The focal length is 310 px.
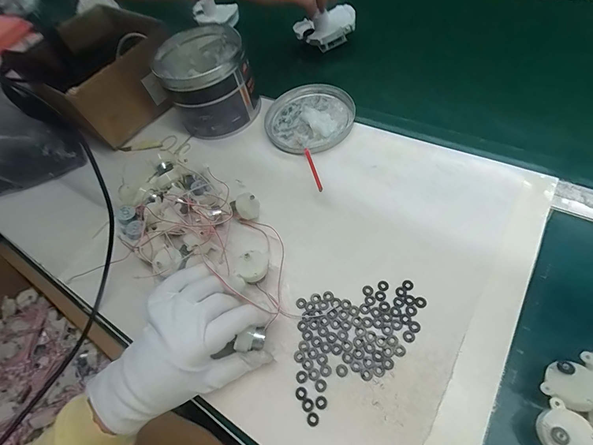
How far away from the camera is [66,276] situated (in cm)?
38.5

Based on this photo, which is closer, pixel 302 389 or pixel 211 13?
pixel 302 389

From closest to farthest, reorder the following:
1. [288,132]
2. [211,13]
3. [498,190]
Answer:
[498,190]
[288,132]
[211,13]

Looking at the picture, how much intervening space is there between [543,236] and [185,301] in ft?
1.173

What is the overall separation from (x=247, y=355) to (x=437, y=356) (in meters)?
0.171

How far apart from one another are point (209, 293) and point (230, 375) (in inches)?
2.98

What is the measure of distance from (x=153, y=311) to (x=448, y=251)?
0.973 feet

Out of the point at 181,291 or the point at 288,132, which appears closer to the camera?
the point at 181,291

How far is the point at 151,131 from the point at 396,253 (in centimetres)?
43.4

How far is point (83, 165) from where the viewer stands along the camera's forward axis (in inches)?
19.14

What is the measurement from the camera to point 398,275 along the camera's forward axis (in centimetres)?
32.3

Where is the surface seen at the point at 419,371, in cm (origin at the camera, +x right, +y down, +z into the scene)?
(10.8, 13.1, 27.7)

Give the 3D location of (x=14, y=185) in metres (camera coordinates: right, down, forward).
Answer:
(-0.428, -0.057, 0.479)

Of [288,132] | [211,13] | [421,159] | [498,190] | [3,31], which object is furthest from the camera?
[3,31]

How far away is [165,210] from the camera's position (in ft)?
1.260

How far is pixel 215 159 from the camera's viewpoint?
46.2 centimetres

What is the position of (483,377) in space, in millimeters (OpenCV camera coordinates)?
(158, 131, 266)

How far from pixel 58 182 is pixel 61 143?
60mm

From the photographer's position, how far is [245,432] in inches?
10.82

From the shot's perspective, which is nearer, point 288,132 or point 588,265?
point 588,265

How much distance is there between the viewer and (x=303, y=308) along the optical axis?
32.4 cm

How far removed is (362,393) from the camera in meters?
0.274

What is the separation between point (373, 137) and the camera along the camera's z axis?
1.402 feet
